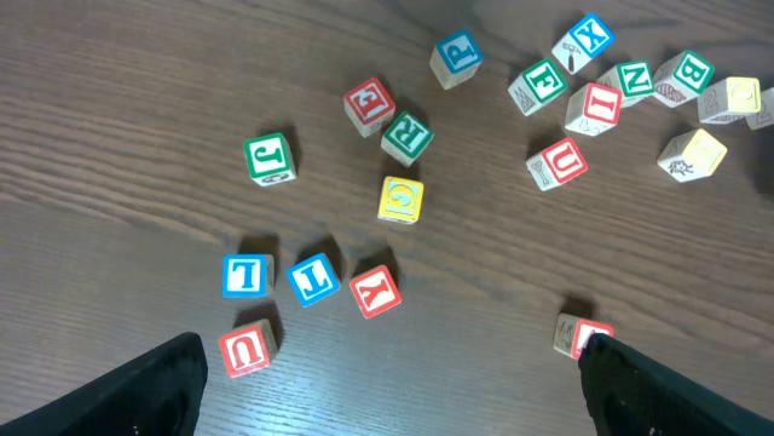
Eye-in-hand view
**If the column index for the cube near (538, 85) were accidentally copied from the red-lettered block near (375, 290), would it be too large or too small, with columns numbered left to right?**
too small

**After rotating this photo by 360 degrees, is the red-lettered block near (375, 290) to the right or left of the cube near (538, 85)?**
left

